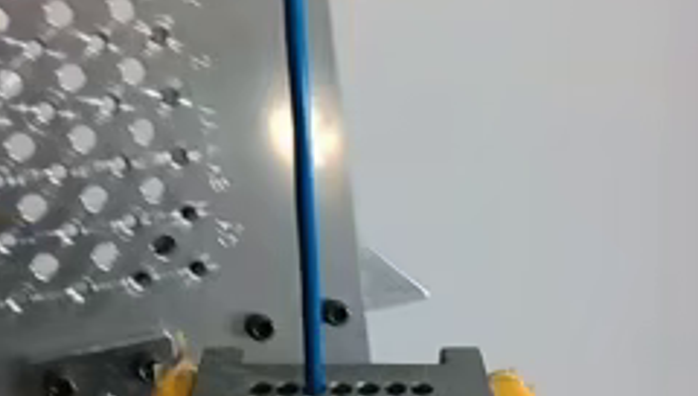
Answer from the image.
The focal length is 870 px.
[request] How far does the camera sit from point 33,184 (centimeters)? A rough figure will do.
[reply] 29 cm
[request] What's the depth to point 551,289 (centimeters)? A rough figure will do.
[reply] 39 cm
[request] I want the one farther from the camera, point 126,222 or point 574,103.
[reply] point 574,103
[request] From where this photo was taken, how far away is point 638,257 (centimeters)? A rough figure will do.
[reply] 41 cm
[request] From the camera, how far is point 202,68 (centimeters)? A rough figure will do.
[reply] 30 cm
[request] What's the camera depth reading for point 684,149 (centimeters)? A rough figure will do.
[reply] 40 cm
